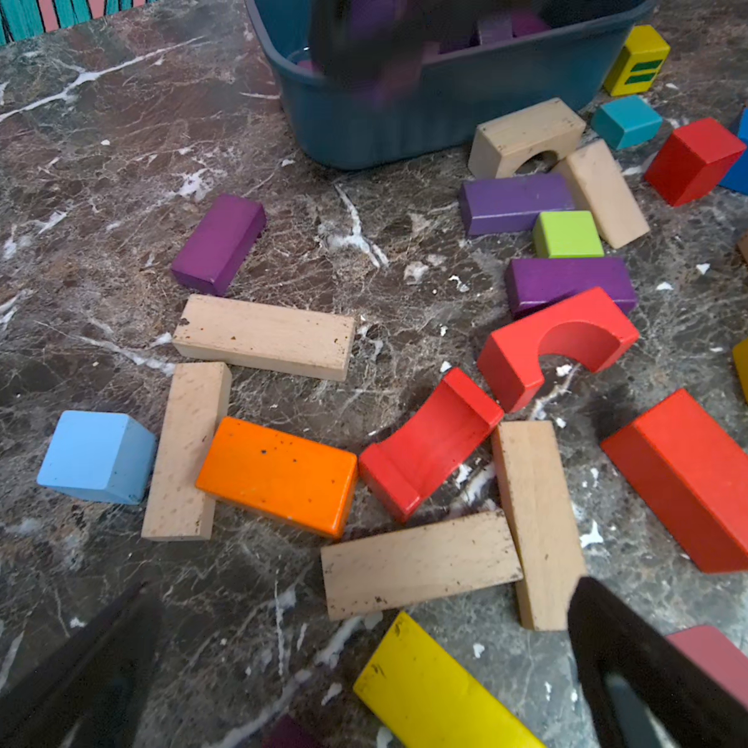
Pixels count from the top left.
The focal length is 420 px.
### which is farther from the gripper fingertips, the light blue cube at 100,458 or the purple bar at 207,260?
the purple bar

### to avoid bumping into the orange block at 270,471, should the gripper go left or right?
right

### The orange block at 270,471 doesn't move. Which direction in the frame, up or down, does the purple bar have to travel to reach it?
down

